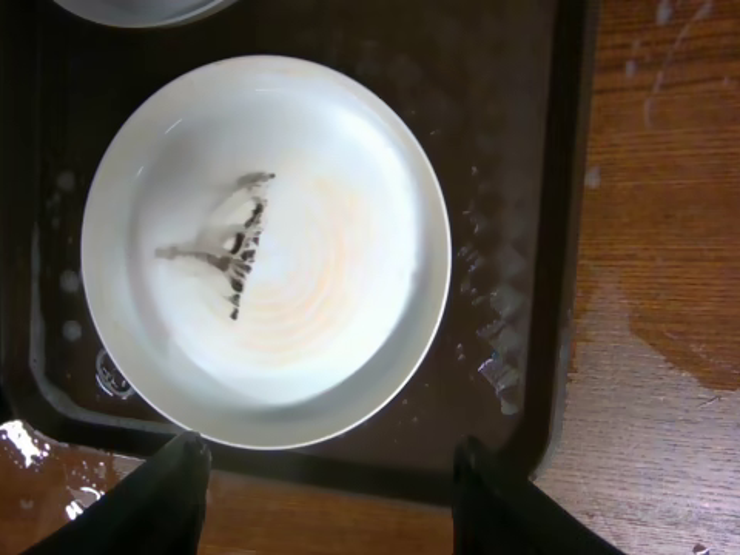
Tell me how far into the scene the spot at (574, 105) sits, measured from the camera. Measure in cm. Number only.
23.2
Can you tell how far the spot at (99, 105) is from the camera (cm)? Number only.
26.7
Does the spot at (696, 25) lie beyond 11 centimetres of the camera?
Yes.
